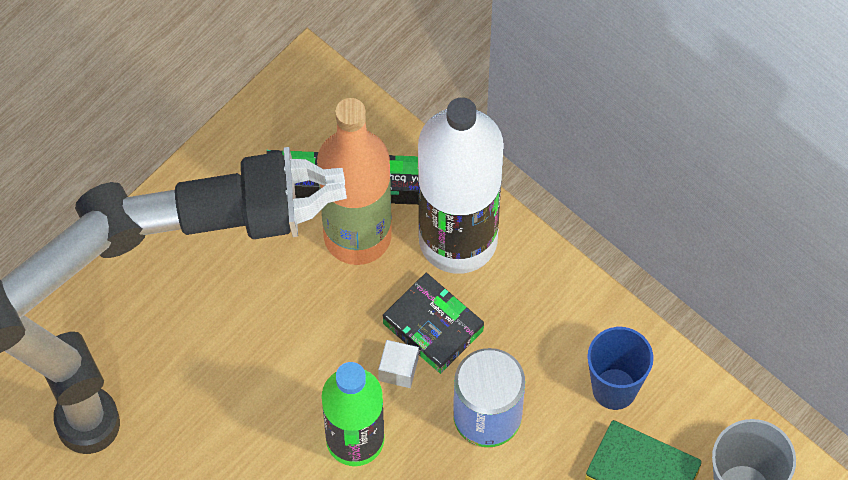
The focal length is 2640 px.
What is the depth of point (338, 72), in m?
3.02
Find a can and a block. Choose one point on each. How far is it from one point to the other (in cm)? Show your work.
Can: pixel (488, 397), depth ≈ 274.3 cm
Block: pixel (398, 364), depth ≈ 283.8 cm
Offset in the image plane ≈ 9.9 cm
Depth offset = 283.8 − 274.3 = 9.5 cm
Straight-line distance = √(offset in the image plane² + depth offset²) = √(9.9² + 9.5²) = 13.7 cm
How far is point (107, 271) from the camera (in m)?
2.92
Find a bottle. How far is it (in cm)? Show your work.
Pixel: (353, 415)
Opposite edges: (323, 415), (382, 412)
Size in pixels = √((382 − 323)² + (415 − 412)²) = 59 px
Physical size ≈ 6.1 cm
Depth = focal length × physical size ÷ size in pixels = 2640 × 6.1 ÷ 59 = 272.9 cm
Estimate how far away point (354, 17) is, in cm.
399.6
